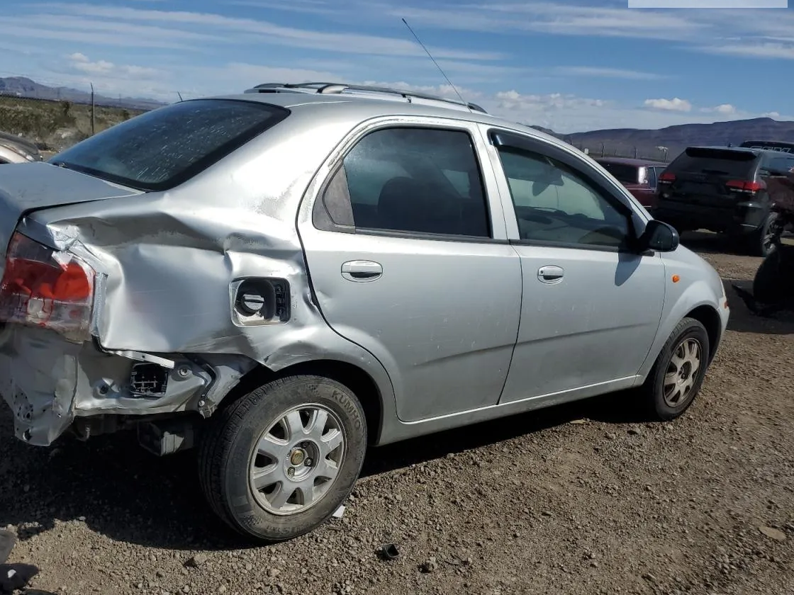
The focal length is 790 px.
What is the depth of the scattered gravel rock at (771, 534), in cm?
376.2
